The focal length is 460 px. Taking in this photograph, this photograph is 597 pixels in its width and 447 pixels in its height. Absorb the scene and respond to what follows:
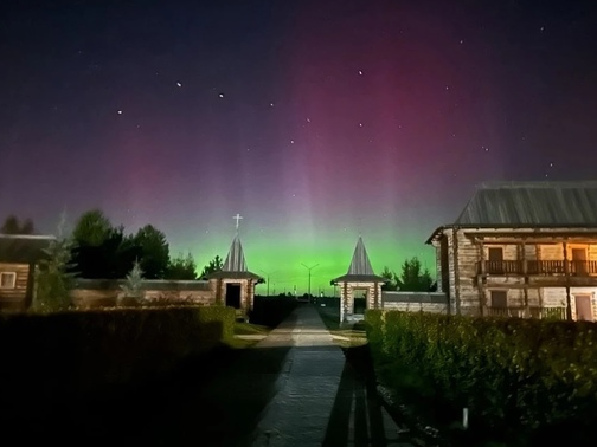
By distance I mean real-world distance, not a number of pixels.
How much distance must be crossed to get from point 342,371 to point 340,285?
23.3 metres

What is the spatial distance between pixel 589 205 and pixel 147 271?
2062 inches

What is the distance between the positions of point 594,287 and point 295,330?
2001 centimetres

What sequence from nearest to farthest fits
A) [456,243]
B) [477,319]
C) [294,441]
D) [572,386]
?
[572,386]
[294,441]
[477,319]
[456,243]

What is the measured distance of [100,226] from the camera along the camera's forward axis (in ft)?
210

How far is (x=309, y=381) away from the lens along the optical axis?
12.1 metres

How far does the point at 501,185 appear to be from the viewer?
34.4 meters

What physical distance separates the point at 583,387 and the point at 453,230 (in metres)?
28.0

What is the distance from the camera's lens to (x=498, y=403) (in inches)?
247

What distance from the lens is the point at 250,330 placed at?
30228 mm

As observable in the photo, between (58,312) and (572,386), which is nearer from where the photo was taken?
(572,386)

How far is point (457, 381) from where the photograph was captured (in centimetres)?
818

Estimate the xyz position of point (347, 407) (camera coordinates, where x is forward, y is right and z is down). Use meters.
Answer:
(9.13, 1.00, 3.74)

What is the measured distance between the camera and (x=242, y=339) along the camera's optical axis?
24021 millimetres

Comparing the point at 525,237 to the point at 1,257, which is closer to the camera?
the point at 525,237

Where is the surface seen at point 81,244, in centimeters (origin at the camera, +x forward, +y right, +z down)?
(5487, -2539, 247)

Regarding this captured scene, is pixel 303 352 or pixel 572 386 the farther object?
pixel 303 352

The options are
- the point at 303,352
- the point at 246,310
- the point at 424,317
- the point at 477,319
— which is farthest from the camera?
the point at 246,310

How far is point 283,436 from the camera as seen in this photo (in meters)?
7.11

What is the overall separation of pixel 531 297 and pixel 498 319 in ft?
83.0

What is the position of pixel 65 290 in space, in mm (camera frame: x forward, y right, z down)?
(33467, -16621, 4816)

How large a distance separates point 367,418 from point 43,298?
31759 mm

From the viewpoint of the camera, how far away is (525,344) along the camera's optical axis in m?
5.61
